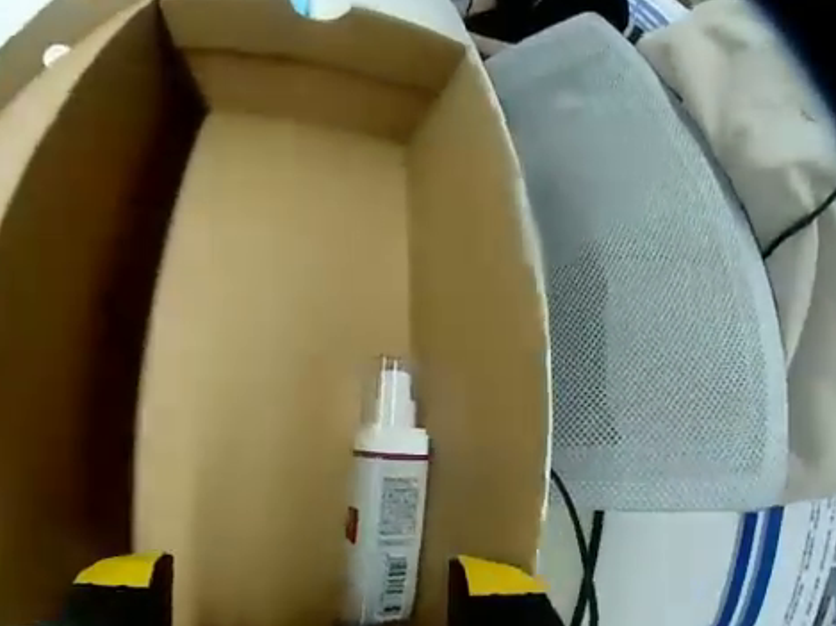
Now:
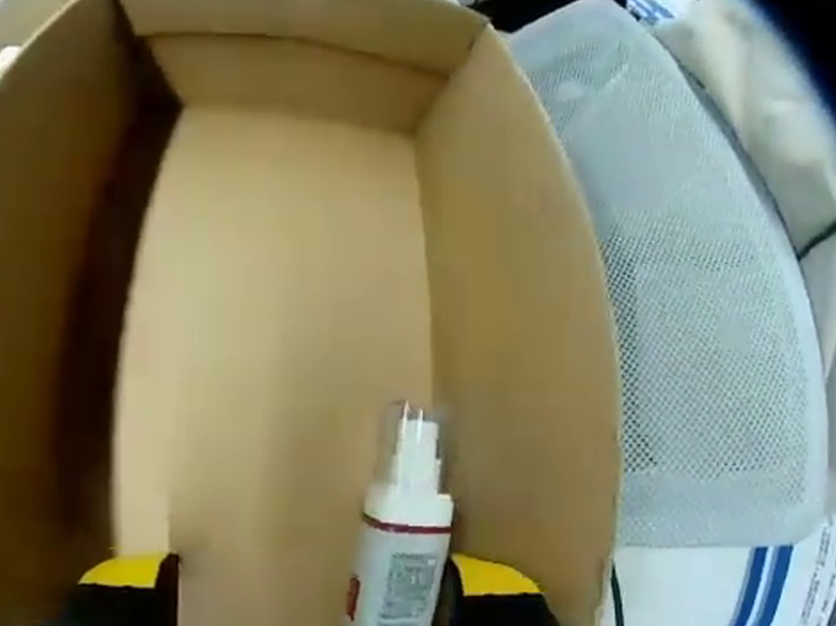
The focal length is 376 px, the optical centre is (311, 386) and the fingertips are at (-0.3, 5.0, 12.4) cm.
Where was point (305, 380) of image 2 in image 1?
[305, 344]
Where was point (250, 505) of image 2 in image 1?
[261, 454]
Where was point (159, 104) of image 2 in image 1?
[188, 106]
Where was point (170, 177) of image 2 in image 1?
[197, 173]
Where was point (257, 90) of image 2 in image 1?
[274, 100]
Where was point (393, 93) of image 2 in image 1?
[388, 108]
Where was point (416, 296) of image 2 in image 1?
[398, 278]
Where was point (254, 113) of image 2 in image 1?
[269, 120]
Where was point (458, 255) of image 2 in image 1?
[435, 244]
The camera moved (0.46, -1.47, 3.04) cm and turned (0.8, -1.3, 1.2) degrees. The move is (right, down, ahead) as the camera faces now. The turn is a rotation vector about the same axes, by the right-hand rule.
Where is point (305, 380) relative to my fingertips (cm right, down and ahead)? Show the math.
Match in image 1: (305, 344)
Lens distortion: small
With the camera's turn undone = (305, 344) rotated by (-0.8, 1.3, -1.2) degrees = (313, 349)
Shift in y = 349 - 380 = -31 px
Pixels from centre = 349 - 386 = -37 px
Depth = (focal length · move down - pixels from centre · move ahead) / shift = (376 · (-1.47) - (-37) · 3.04) / (-31) = (-552.72 - (-112.48)) / (-31) = -440.24 / (-31) = 14.2 cm
Right of the camera = (x - centre x) · depth / focal length = (305 - 311) · 14.2 / 376 = -0.2 cm
Down from the camera = (y - centre y) · depth / focal length = (380 - 386) · 14.2 / 376 = -0.2 cm
Offset = (right, down, depth) - fingertips = (-0.2, -0.2, 14.2) - (-0.3, 5.0, 12.4) = (0.1, -5.2, 1.8) cm
Would the fingertips close on that exact spot? no
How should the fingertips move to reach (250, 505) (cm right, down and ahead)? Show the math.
Match in image 1: (261, 454)
Lens distortion: too large to triangulate
Estimated depth ≈ 12.8 cm
Right of the camera ≈ -2.2 cm
Down from the camera ≈ 4.2 cm
Offset = (right, down, depth) - fingertips = (-2.2, 4.2, 12.8) - (-0.3, 5.0, 12.4) = (-1.9, -0.8, 0.4) cm
Would the fingertips close on that exact spot? yes
